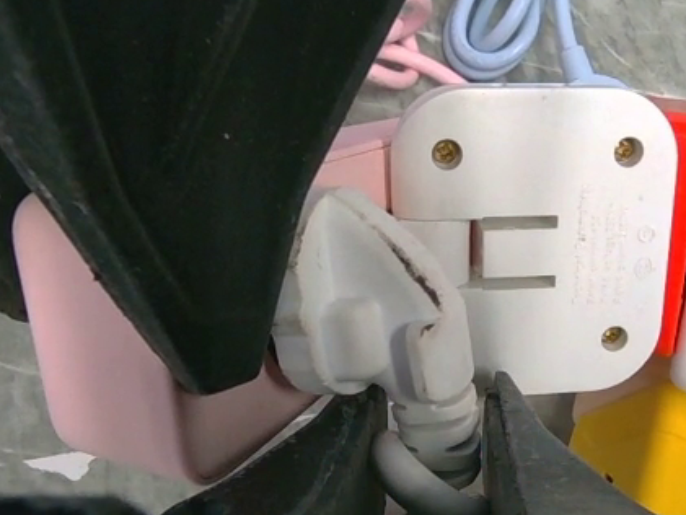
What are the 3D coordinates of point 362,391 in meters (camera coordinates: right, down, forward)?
(0.004, 0.023, 0.122)

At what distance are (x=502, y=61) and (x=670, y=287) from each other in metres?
0.181

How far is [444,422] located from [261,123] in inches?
2.22

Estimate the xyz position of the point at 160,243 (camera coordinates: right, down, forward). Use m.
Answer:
(-0.019, -0.001, 0.080)

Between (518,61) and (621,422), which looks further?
(518,61)

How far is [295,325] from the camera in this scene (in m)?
0.115

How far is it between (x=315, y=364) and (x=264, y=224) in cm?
3.3

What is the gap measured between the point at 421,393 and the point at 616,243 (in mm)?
57

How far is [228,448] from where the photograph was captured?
11.1 cm

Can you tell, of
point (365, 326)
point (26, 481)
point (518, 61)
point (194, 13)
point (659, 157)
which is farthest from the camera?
point (518, 61)

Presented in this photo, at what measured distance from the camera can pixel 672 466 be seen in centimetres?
17.2

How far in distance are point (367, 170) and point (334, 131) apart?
0.163ft

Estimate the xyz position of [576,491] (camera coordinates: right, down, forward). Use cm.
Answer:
(2.8, 2.8, 7.9)

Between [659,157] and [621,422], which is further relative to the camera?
[621,422]

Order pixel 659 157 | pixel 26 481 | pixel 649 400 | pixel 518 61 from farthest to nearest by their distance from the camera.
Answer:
pixel 518 61
pixel 26 481
pixel 649 400
pixel 659 157

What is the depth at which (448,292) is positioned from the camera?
110 millimetres

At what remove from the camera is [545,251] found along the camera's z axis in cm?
13.9

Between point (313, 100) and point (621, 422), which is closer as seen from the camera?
point (313, 100)

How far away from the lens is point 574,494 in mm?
78

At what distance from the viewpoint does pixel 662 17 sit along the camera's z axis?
325mm

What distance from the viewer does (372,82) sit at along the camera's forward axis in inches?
12.22

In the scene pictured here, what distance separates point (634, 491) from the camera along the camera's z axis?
0.571 ft
